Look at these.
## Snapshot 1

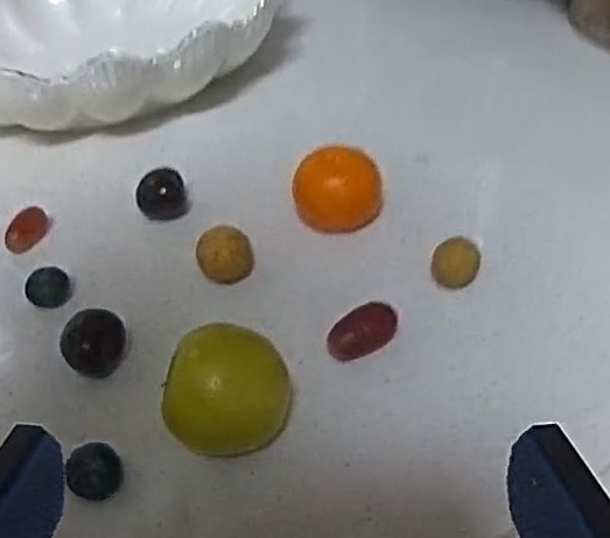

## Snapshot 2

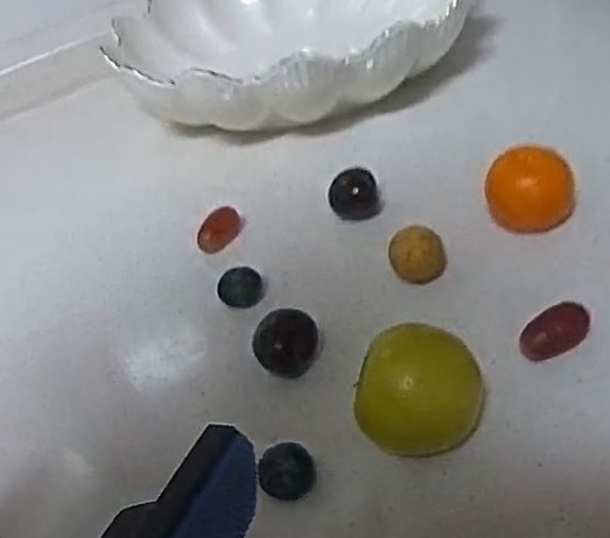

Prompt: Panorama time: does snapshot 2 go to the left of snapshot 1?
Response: yes

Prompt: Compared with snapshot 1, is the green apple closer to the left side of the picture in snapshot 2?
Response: no

